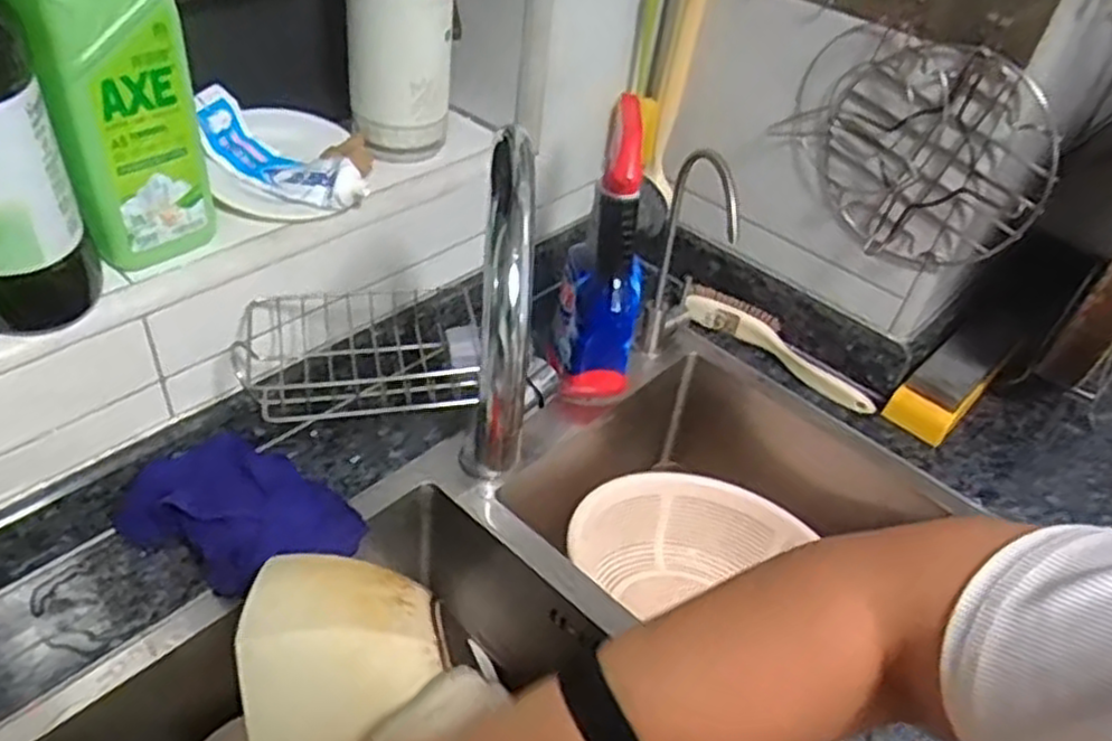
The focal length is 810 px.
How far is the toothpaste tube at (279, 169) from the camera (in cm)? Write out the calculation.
Edges: (194, 102), (367, 195)
Actual size ≈ 16.8 cm
Size in pixels = √((367 - 194)² + (195 - 102)²) = 196 px
Depth = focal length · actual size / size in pixels = 810 · 16.8 / 196 = 69.4 cm
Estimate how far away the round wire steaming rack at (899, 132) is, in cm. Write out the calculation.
Edges: (771, 134), (1058, 134)
Actual size ≈ 26.5 cm
Size in pixels = 1058 - 771 = 287 px
Depth = focal length · actual size / size in pixels = 810 · 26.5 / 287 = 74.8 cm
